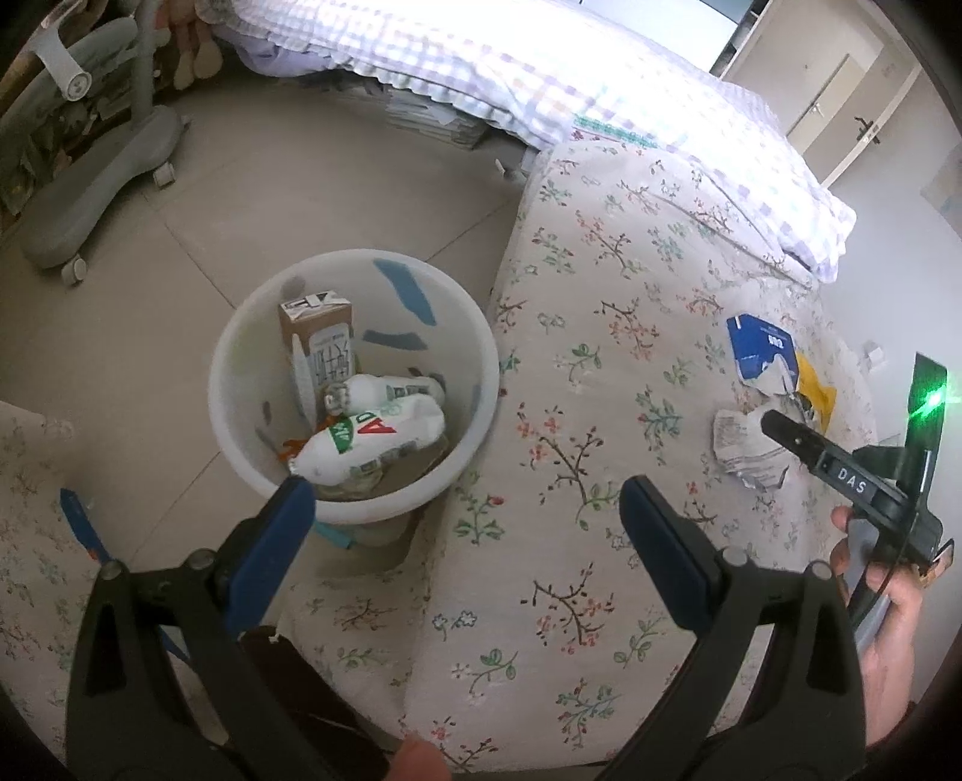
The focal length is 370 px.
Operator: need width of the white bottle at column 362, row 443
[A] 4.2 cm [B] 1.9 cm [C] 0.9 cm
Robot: A
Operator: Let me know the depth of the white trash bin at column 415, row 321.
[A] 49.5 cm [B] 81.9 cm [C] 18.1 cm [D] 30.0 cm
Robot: D
